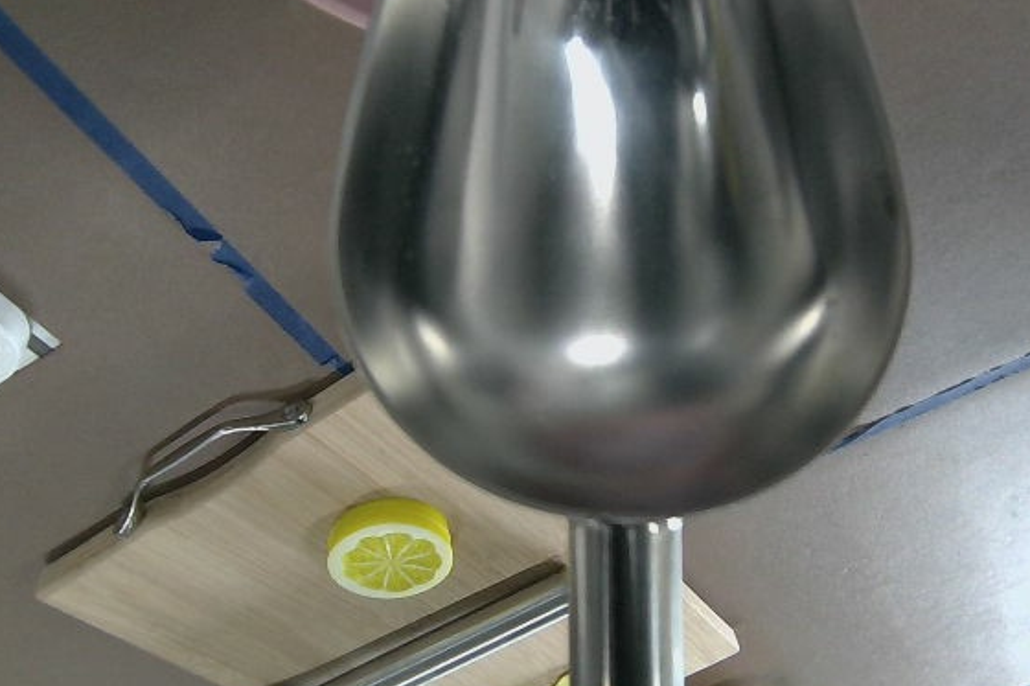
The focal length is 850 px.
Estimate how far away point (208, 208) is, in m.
0.313
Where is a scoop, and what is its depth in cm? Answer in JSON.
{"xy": [624, 228], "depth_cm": 9.1}
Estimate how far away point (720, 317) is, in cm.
9.4
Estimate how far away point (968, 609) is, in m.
0.595
